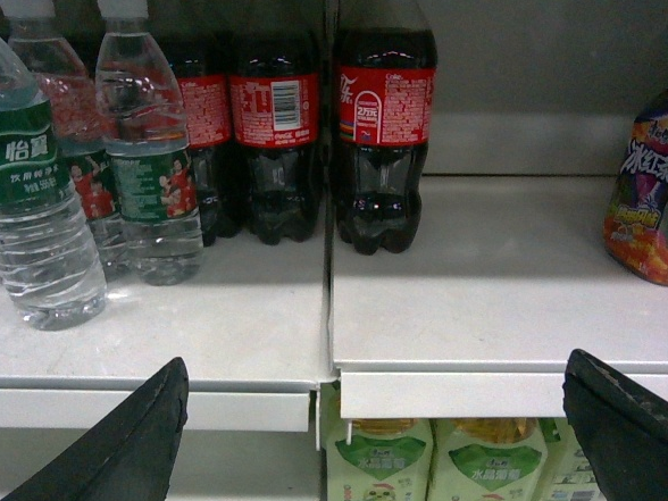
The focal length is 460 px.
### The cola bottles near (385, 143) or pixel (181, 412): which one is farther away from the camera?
the cola bottles near (385, 143)

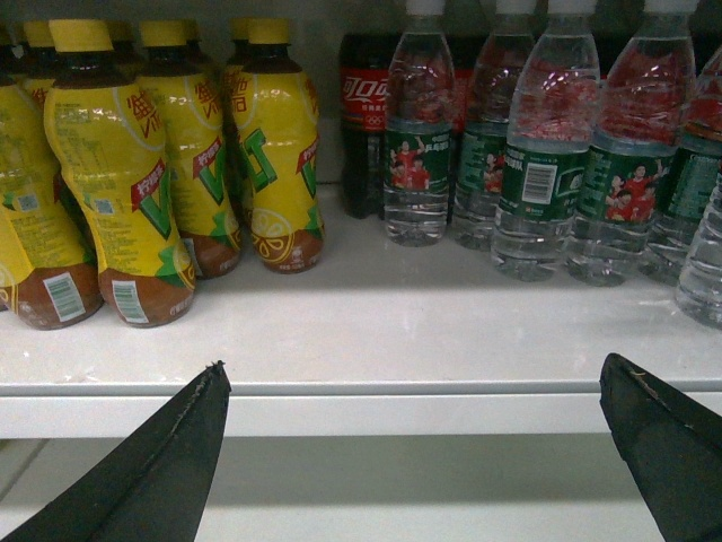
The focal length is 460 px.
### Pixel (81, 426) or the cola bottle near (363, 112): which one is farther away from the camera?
the cola bottle near (363, 112)

